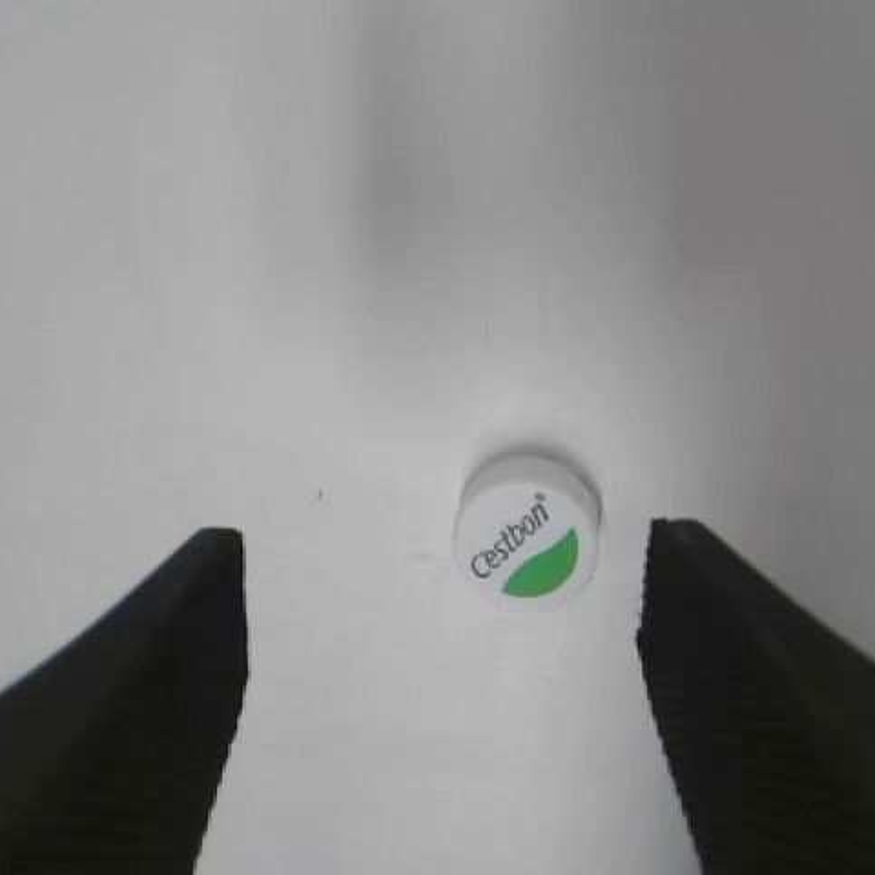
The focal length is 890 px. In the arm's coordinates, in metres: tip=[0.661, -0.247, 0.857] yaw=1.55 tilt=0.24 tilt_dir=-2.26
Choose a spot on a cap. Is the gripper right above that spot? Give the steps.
Cap: at (527, 529)
Spot straight below the gripper: (507, 425)
Offset right in the picture: about 0.005 m
Offset up in the picture: about -0.020 m
Picture right, in the arm's axes = (cos(yaw), sin(yaw)) = (cos(1.55), sin(1.55)) = (0.021, 1.000)
Picture up, in the arm's axes = (-sin(yaw), cos(yaw)) = (-1.000, 0.021)
Move = offset right * picture right + offset up * picture up = 0.005 * (0.021, 1.000) + (-0.020) * (-1.000, 0.021) = (0.020, 0.005) m
Target = tip + move = (0.661, -0.247) + (0.020, 0.005) = (0.681, -0.242) m
Distance to move = sqrt(0.020^2 + 0.005^2) = 0.021 m
Lined up (within 0.02 m)? 0.021 >= 0.02, so no
